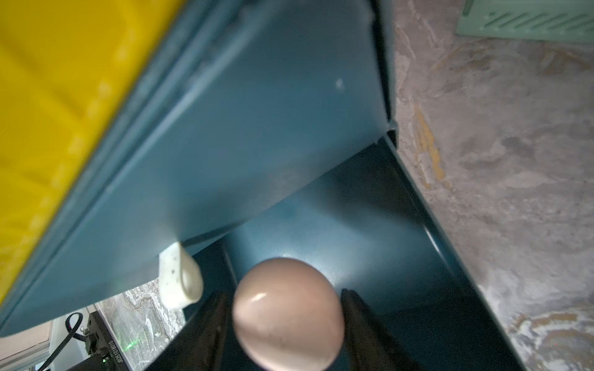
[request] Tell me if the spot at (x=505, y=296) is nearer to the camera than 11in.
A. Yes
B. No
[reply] A.
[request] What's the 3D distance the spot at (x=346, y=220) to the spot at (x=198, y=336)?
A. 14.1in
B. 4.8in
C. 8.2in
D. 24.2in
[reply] B.
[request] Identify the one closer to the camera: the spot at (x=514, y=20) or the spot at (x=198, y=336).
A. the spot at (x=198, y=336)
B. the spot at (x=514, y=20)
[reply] A.
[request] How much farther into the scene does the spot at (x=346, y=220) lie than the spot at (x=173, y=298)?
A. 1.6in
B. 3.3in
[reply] B.
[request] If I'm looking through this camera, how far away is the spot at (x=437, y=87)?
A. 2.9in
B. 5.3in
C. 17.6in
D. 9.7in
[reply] B.
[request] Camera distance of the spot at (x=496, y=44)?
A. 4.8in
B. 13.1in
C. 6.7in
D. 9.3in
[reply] A.
